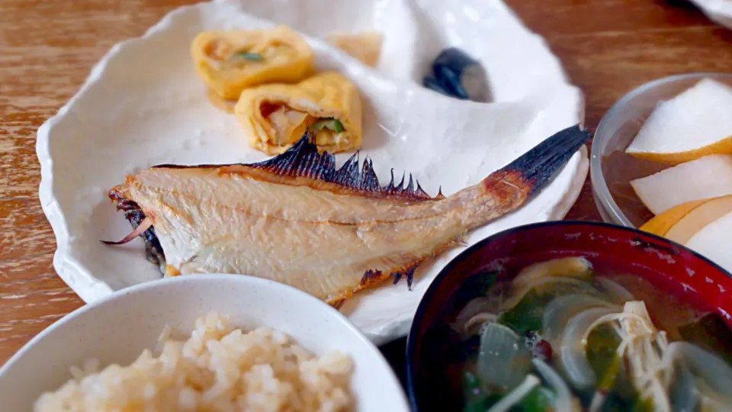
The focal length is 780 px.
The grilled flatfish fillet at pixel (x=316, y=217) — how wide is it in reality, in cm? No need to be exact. 6 centimeters
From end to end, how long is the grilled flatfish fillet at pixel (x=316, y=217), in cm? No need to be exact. 17 centimeters
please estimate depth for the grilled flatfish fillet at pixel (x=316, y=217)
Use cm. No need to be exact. 27 centimeters
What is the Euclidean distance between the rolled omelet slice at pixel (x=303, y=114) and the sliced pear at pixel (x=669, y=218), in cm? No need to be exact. 15 centimeters
